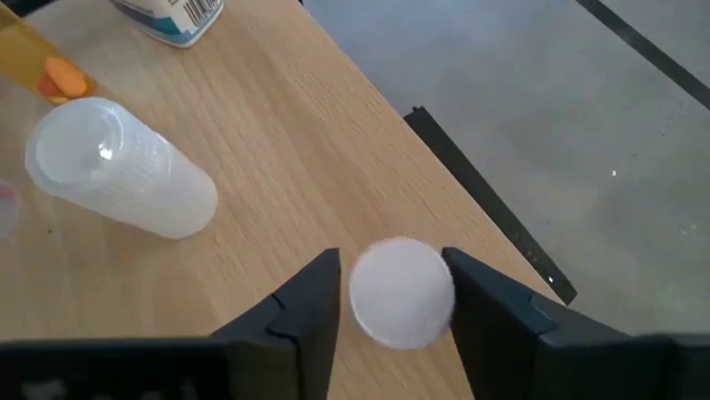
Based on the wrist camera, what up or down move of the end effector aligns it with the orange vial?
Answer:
58 mm up
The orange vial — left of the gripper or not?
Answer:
yep
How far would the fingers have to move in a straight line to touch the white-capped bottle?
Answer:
25 mm
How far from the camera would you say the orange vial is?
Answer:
157 mm
